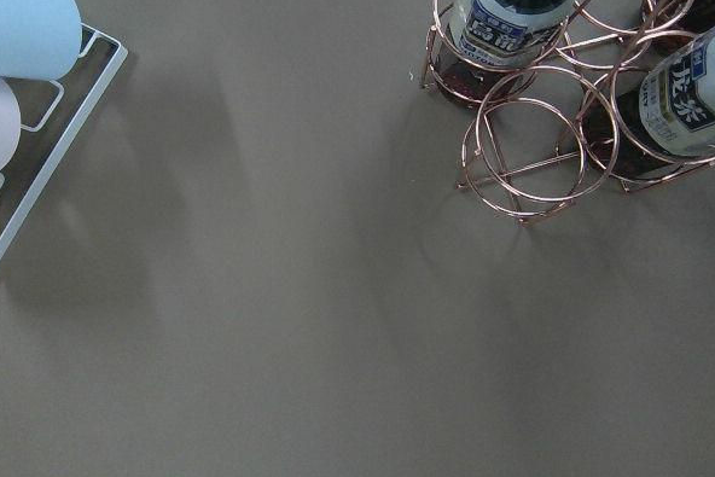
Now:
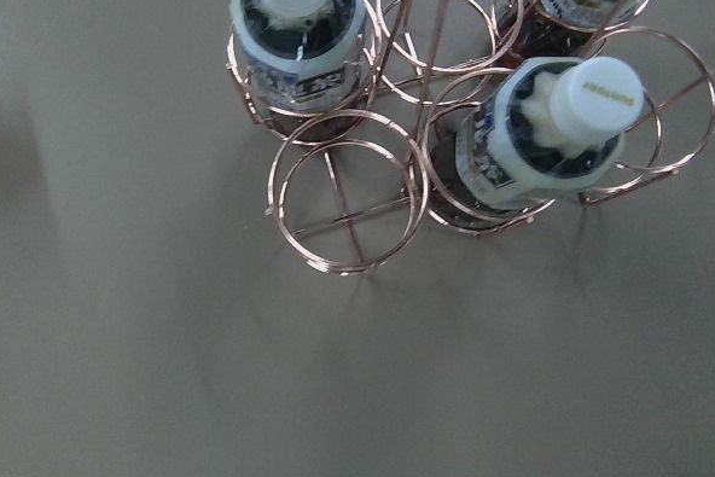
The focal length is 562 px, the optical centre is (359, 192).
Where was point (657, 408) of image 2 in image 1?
out of view
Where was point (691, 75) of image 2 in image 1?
out of view
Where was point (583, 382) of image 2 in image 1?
out of view
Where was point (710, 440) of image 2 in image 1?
out of view
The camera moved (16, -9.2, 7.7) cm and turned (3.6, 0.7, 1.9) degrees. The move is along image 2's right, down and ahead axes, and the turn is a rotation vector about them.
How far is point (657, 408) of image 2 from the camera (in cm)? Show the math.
Same point in image 1: out of view, so can't triangulate
Depth by eye ≈ 36.0 cm
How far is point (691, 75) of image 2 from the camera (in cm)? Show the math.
Same point in image 1: out of view, so can't triangulate
Depth by eye ≈ 41.9 cm
